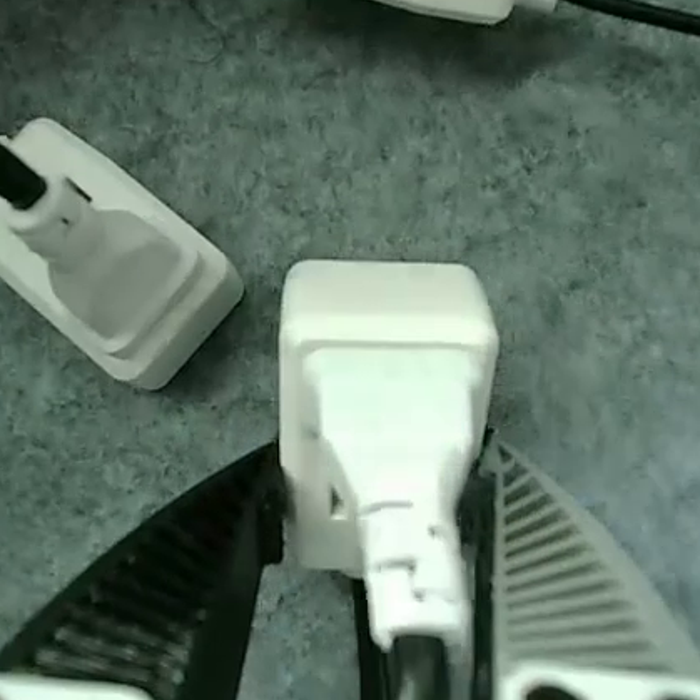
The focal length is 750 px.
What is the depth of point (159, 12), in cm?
16.1
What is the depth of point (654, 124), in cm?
14.7
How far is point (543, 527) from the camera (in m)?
0.103
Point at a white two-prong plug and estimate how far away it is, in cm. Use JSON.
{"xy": [114, 268], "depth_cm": 11.9}
